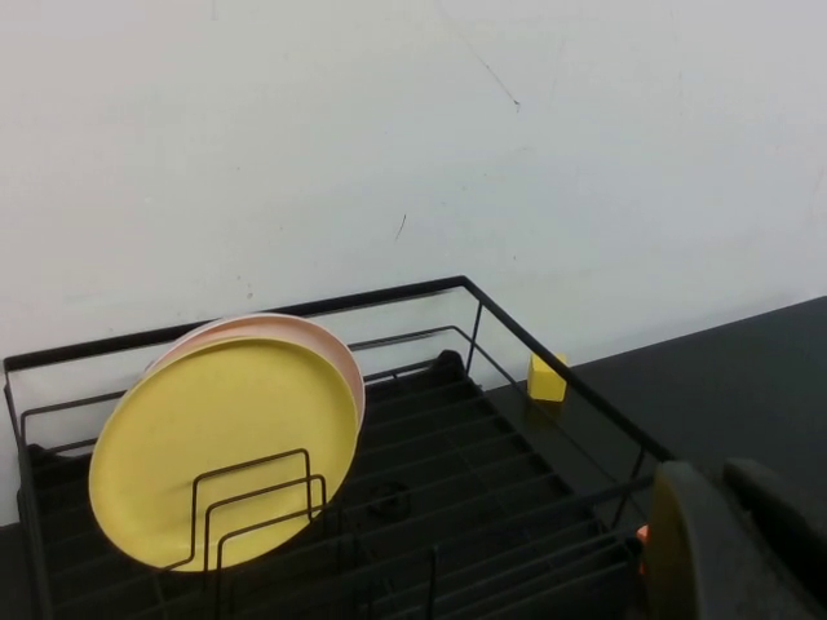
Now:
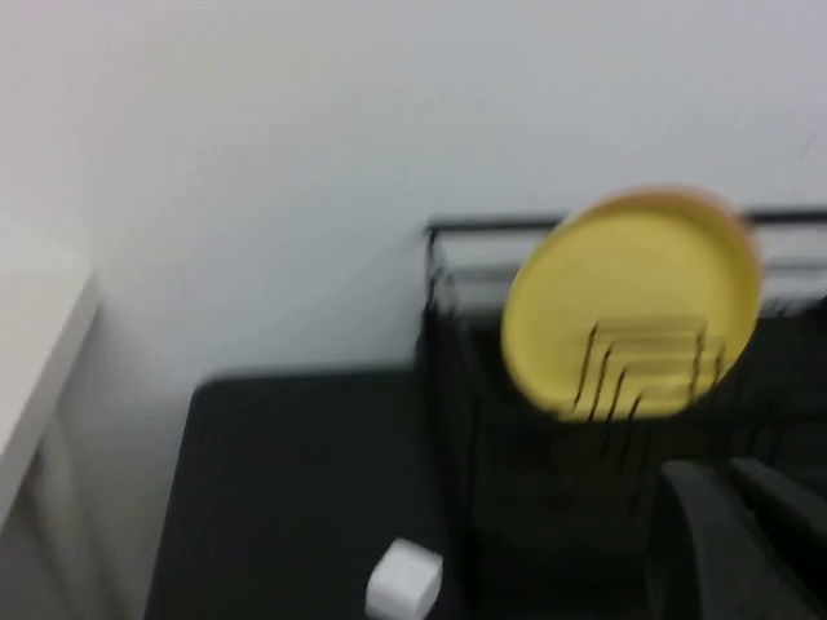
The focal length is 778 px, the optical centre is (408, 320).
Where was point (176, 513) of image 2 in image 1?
out of view
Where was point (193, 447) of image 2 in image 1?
out of view
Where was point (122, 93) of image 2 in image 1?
out of view
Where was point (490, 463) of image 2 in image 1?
out of view
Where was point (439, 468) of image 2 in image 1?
out of view
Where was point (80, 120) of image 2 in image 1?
out of view
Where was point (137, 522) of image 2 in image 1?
out of view
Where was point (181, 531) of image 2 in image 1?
out of view
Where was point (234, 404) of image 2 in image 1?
out of view
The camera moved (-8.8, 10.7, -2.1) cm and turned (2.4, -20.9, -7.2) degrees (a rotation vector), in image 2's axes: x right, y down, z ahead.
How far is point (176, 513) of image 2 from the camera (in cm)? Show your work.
In image 1: out of view, so can't triangulate
Estimated depth ≈ 56.4 cm
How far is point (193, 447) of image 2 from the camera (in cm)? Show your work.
In image 1: out of view, so can't triangulate
Estimated depth ≈ 63.0 cm
